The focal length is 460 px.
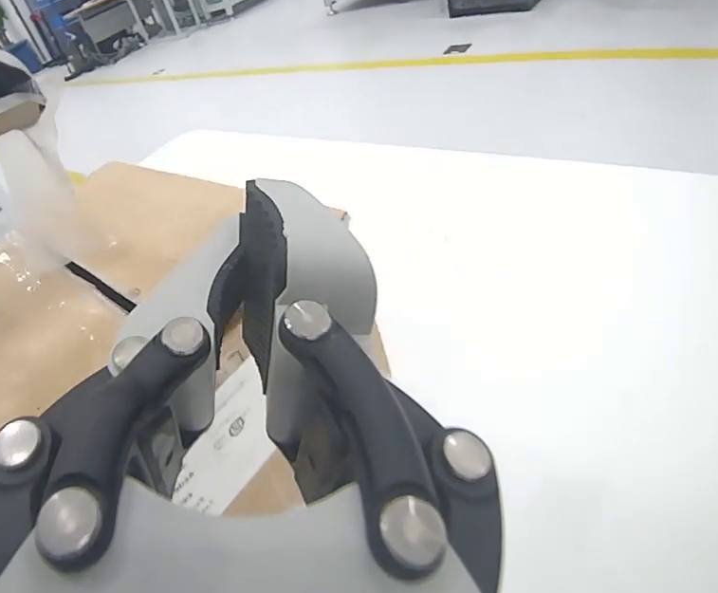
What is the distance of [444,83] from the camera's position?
2.082m

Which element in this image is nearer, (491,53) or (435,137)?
(435,137)

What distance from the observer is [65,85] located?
13.922ft

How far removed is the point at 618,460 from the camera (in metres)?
0.320

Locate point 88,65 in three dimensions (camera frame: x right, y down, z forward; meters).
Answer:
(-3.149, -2.661, 4.476)

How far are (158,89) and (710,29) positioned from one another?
3.274 metres

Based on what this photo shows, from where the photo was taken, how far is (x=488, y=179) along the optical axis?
1.744 ft

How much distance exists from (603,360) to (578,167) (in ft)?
0.777

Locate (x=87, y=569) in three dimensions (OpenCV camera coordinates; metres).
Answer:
(-0.034, 0.035, 0.056)

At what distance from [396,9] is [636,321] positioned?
11.031ft

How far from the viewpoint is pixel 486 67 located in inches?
82.69

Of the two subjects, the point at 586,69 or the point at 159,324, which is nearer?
the point at 159,324

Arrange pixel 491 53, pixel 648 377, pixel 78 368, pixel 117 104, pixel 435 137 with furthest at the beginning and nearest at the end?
pixel 117 104, pixel 491 53, pixel 435 137, pixel 648 377, pixel 78 368

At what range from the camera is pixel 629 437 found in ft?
1.077

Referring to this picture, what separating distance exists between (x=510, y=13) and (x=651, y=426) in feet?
9.130

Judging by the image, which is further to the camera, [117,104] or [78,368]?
[117,104]

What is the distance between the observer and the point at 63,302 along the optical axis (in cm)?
26.3

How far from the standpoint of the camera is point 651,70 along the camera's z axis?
1.782 metres

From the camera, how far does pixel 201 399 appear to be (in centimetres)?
8.6

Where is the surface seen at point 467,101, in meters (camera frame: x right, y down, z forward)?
(0.447, -0.807, 1.925)

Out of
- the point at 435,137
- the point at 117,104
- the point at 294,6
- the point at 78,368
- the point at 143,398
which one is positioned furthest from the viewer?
the point at 294,6

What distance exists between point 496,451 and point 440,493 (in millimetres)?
279

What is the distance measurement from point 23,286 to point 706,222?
0.550m
